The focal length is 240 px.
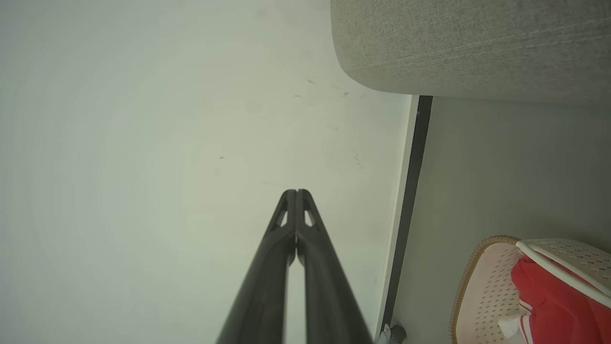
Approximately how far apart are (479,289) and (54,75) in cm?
99.8

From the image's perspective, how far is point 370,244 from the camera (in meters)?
0.834

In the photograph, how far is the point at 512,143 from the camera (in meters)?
0.439

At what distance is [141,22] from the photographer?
0.475 m

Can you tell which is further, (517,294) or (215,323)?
(215,323)

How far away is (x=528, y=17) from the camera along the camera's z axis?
0.117m

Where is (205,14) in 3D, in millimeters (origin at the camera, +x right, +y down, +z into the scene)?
(-218, -389, 487)

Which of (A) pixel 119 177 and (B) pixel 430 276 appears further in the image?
(B) pixel 430 276

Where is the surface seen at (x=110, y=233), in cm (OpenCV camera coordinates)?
(-57.4, 12.3, 66.4)

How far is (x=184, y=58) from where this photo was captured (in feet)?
1.699

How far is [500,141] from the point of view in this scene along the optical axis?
46.2cm

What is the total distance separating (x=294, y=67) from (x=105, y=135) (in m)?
0.498

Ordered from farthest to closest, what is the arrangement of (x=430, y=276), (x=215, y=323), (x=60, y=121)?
(x=215, y=323) > (x=430, y=276) > (x=60, y=121)

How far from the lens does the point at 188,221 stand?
2.278 feet

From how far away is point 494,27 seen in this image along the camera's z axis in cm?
13.8

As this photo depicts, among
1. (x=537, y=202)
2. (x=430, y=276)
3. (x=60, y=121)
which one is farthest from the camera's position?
(x=430, y=276)

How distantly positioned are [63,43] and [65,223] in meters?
0.472

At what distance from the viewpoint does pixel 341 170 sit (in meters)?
0.694

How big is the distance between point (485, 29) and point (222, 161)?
601 mm

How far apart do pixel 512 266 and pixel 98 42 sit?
95.0 centimetres

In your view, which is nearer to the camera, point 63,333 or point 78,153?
point 78,153

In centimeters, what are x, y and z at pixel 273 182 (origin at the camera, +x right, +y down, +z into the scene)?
(-9.3, -2.9, 68.1)

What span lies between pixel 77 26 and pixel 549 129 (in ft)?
3.096
